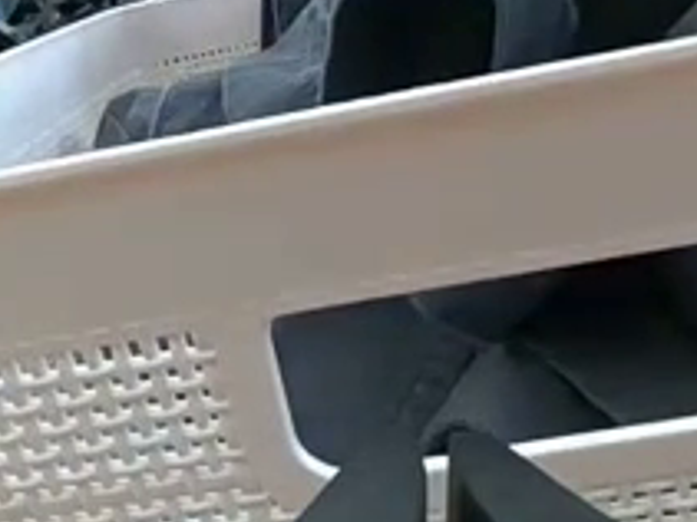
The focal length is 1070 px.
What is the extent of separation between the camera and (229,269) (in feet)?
0.54

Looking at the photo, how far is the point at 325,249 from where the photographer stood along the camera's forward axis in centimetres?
16.4

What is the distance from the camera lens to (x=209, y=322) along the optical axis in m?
0.17

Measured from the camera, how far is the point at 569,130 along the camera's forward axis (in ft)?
0.50

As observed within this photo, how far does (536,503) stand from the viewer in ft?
0.28

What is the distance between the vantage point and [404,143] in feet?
0.51

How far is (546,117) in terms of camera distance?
15.3cm

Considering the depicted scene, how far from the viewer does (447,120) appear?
0.505ft
